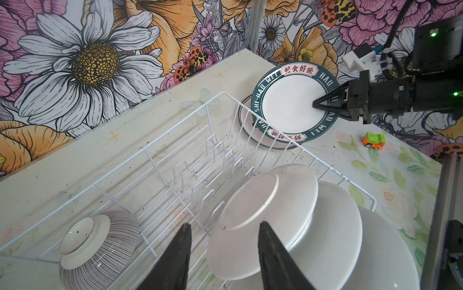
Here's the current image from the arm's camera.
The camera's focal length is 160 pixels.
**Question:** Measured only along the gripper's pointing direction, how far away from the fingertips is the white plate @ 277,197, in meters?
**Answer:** That'd be 0.091 m.

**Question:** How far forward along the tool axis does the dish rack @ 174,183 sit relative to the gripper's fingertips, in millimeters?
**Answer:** Close to 218 mm.

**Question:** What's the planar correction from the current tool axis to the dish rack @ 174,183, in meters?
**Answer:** The alignment correction needed for the dish rack @ 174,183 in the gripper's frame is 0.109 m left and 0.152 m down.

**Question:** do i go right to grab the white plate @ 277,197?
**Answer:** Yes.

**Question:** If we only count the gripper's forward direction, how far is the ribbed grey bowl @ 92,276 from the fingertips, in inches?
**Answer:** The ribbed grey bowl @ 92,276: 2.4 in.

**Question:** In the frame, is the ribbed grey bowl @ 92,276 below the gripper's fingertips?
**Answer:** Yes.

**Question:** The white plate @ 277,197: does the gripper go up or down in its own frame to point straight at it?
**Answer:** In the end effector's frame, the vertical direction toward the white plate @ 277,197 is down.

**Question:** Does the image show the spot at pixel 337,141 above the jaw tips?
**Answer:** Yes.

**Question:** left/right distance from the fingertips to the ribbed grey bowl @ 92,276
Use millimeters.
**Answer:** It's 181 mm left.

